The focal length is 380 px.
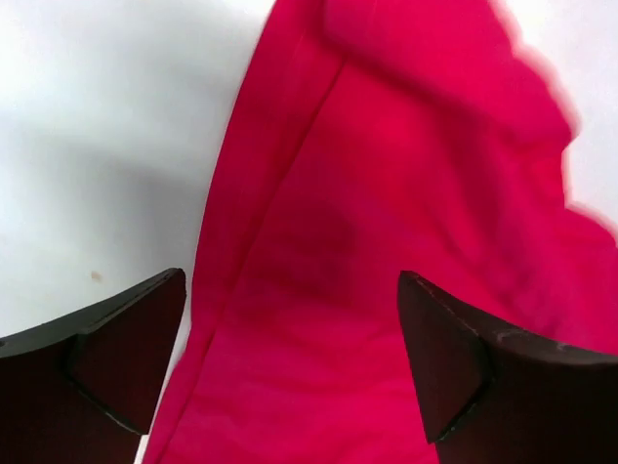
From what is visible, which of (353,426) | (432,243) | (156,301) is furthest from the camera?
(353,426)

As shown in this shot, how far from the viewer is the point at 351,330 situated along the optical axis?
223mm

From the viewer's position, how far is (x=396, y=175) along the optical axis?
0.585ft

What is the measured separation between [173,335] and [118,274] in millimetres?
80

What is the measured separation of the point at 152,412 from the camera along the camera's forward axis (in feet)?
0.39

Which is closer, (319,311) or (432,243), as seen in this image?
(432,243)

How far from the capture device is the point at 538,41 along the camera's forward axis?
154 millimetres

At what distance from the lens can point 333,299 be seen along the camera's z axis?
212 mm

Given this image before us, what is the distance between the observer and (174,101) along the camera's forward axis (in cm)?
16.0

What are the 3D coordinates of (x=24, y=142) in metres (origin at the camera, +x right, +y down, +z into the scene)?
(-0.125, -0.040, 0.165)

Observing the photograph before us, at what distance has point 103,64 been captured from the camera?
0.15m

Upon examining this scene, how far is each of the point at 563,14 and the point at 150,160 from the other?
18.0 cm

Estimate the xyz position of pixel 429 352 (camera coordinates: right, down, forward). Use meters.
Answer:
(0.035, 0.035, 0.111)

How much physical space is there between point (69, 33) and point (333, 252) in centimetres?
14.6

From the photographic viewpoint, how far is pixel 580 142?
0.574ft

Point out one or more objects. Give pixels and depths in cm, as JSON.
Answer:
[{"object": "red fabric", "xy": [320, 290], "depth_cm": 20.9}]

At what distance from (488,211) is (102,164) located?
17.7 cm

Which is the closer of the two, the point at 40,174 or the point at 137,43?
the point at 137,43
